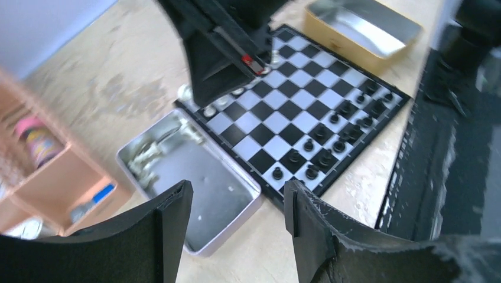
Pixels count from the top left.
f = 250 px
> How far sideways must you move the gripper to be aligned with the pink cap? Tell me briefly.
Just about 0.350 m left.
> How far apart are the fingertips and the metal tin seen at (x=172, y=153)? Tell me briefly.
Roughly 0.284 m.
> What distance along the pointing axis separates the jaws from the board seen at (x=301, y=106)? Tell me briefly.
Around 0.243 m forward.
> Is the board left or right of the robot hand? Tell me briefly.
Right, no doubt.
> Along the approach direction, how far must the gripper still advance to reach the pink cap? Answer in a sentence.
The pink cap is 0.215 m ahead.
